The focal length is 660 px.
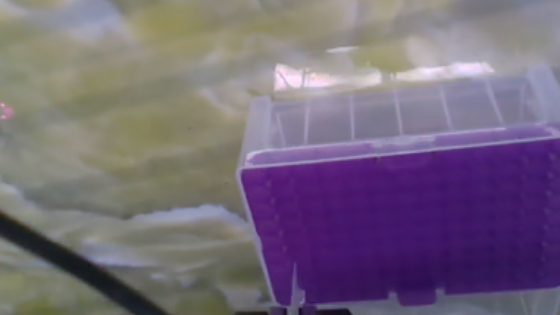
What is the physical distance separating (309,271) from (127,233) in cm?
10.3

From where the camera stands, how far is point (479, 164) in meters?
0.229

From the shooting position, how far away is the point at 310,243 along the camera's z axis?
0.853ft

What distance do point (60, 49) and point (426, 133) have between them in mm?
144

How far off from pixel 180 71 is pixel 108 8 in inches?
1.42

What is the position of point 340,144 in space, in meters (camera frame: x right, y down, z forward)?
(0.022, -0.004, 0.237)

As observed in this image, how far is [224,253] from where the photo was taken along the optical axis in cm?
33.4

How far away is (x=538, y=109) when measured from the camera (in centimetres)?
24.1

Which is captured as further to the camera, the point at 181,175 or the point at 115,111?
the point at 181,175

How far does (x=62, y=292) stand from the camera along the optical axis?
0.360 m

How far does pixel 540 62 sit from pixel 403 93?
53 mm

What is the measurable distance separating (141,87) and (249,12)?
0.057m

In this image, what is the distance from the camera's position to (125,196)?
0.311 meters

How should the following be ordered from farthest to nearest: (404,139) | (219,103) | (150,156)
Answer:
(150,156), (219,103), (404,139)

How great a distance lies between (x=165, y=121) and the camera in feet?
0.921

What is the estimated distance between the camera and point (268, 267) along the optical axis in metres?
0.270

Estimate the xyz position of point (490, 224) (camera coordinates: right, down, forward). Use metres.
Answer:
(0.079, 0.025, 0.247)

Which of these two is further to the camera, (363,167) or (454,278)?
(454,278)

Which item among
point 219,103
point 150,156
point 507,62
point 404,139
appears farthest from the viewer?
point 150,156

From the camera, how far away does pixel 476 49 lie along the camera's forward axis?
25.0 cm

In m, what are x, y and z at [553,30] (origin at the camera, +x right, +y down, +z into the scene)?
(0.102, -0.047, 0.243)

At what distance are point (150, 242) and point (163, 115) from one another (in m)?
0.080

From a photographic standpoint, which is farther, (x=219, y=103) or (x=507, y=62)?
(x=219, y=103)
